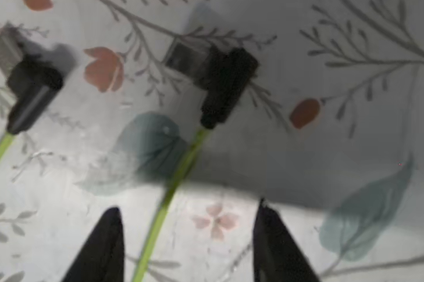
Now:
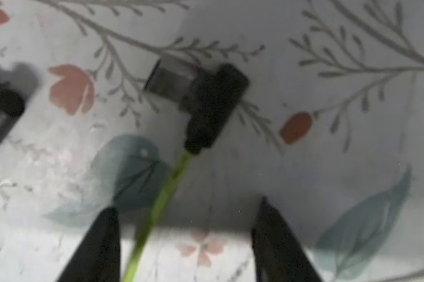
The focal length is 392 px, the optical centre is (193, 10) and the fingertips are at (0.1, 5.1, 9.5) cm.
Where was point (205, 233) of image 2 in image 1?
[219, 207]
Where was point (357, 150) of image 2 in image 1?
[361, 136]
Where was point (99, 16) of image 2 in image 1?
[130, 5]
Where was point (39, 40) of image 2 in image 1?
[77, 24]
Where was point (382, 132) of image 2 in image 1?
[385, 120]
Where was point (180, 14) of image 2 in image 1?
[201, 4]
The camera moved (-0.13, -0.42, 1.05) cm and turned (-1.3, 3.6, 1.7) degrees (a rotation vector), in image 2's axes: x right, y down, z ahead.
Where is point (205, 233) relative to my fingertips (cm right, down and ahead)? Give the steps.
In image 1: (219, 207)
Lens distortion: small
Corrected for the turn = (219, 207) rotated by (1.3, -3.6, -1.7) degrees = (200, 195)
Disparity in y = 195 - 233 = -38 px
Pixels from centre = 195 - 10 = 185 px
Depth = (focal length * move down - pixels from centre * move ahead) / disparity = (392 * (-0.42) - 185 * 1.05) / (-38) = (-164.64 - 194.25) / (-38) = -358.89 / (-38) = 9.4 cm
Right of the camera: about 0.3 cm
Down from the camera: about 5.0 cm
From the fingertips = (right, down, depth) - fingertips = (0.3, 5.0, 9.4) - (0.1, 5.1, 9.5) = (0.2, -0.1, -0.1) cm
Between the fingers? yes
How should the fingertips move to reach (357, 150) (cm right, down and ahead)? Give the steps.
In image 1: (361, 136)
Lens distortion: small
Corrected for the turn = (361, 136) rotated by (1.3, -3.6, -1.7) degrees = (335, 119)
Disparity in y = 119 - 150 = -31 px
Pixels from centre = 119 - 10 = 109 px
Depth = (focal length * move down - pixels from centre * move ahead) / disparity = (392 * (-0.42) - 109 * 1.05) / (-31) = (-164.64 - 114.45) / (-31) = -279.09 / (-31) = 9.0 cm
Right of the camera: about 3.8 cm
Down from the camera: about 3.0 cm
From the fingertips = (right, down, depth) - fingertips = (3.8, 3.0, 9.0) - (0.1, 5.1, 9.5) = (3.7, -2.1, -0.5) cm
Between the fingers? no
